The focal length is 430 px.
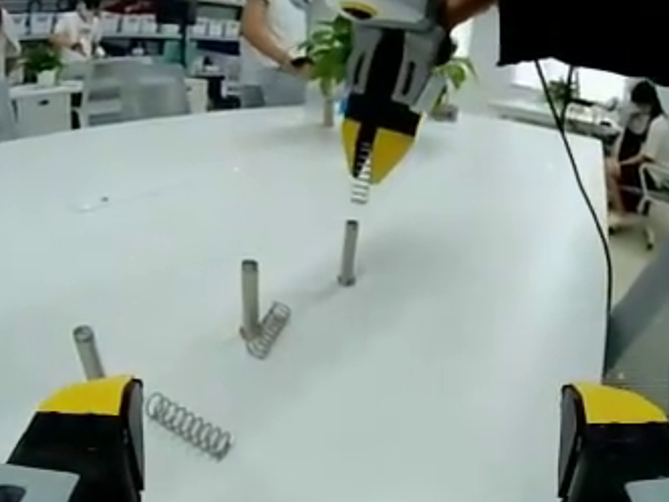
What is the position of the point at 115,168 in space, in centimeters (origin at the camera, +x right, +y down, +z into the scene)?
(-38.1, -13.1, 66.2)

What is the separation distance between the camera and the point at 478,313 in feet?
1.141

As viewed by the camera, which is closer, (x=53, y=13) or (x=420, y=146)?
(x=420, y=146)

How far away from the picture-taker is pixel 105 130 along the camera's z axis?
3.215 ft

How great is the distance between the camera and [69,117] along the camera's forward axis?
2341 millimetres

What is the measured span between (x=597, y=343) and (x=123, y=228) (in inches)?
19.33

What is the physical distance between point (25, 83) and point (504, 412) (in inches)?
155.55

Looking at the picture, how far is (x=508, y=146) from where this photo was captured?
1172 millimetres

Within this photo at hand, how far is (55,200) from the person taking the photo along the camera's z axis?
1.657 feet

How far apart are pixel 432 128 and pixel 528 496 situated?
4.222ft

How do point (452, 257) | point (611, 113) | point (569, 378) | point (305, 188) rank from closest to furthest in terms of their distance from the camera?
point (569, 378) → point (452, 257) → point (305, 188) → point (611, 113)

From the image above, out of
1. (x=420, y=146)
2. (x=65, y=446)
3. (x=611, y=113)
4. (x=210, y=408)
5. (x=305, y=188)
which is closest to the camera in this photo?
(x=65, y=446)

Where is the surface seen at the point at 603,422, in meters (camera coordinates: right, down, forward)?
(0.061, 0.043, 0.080)

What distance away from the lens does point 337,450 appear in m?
0.215

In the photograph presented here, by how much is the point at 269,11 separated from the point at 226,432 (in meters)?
1.519

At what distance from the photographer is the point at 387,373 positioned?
277 millimetres

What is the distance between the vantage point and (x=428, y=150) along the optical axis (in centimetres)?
99.2

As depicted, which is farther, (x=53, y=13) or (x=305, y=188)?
(x=53, y=13)

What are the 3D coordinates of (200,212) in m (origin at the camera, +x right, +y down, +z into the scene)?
(-0.168, -0.045, 0.516)

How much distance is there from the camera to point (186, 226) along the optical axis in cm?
47.0

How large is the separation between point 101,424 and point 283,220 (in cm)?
43.8

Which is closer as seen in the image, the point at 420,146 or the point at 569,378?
the point at 569,378

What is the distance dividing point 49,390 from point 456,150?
3.293 feet
